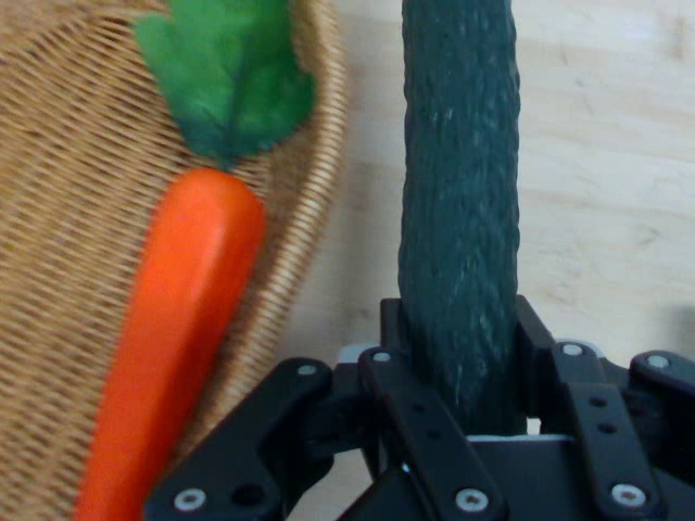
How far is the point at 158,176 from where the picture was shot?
0.30 meters

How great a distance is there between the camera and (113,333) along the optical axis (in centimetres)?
28.1

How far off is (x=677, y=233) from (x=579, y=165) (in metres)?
0.05

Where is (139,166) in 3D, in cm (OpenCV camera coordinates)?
(-9.4, -4.2, 29.9)

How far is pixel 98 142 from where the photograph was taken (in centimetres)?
30.3

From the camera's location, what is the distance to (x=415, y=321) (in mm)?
169

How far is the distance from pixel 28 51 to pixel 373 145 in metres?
0.17

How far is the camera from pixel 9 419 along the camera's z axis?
0.27 metres

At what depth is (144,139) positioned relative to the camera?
303 millimetres

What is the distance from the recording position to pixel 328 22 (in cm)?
25.0

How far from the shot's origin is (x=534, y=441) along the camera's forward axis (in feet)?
0.39

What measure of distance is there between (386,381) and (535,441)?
3.1cm

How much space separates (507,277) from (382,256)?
0.399ft

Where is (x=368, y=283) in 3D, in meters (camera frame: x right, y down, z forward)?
(0.009, 0.010, 0.283)

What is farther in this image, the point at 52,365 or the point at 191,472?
the point at 52,365

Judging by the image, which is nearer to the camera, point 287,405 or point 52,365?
point 287,405

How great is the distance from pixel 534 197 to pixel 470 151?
0.14 metres

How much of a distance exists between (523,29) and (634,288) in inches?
5.35

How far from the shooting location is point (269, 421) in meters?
0.13

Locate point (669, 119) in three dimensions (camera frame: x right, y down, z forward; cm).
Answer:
(14.6, -6.4, 30.1)
